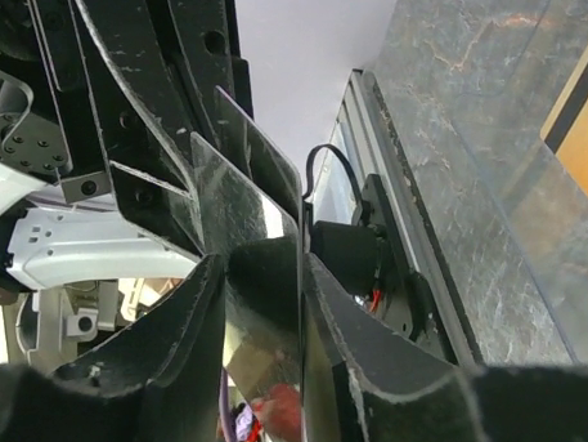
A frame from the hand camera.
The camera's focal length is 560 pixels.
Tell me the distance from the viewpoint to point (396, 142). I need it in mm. 532 mm
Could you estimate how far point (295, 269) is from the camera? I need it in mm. 123 mm
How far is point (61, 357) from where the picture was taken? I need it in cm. 88.6 cm
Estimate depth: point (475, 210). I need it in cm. 37.0 cm
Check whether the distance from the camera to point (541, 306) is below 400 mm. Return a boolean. true
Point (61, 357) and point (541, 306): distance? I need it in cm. 79.9 cm
